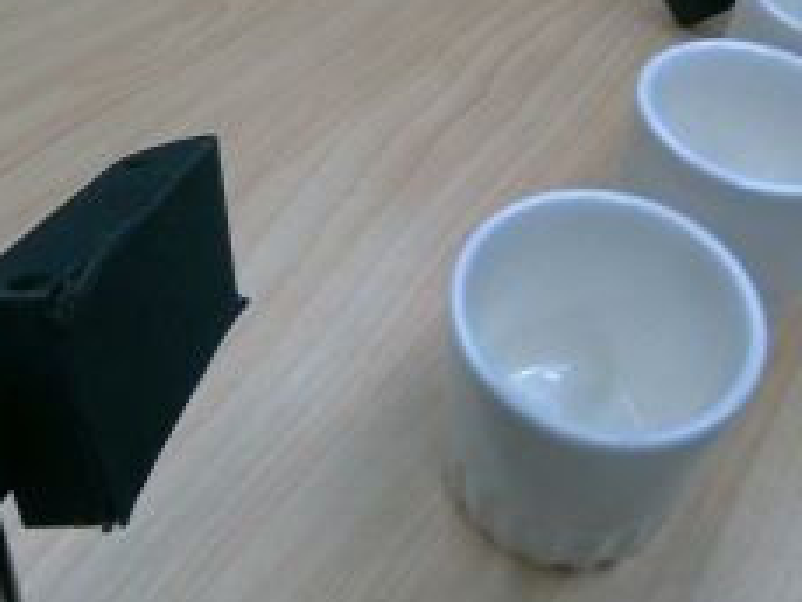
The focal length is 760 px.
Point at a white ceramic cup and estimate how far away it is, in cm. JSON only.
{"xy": [611, 341], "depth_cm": 19.4}
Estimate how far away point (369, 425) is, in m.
0.204
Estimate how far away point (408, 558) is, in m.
0.181
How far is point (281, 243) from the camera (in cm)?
24.5
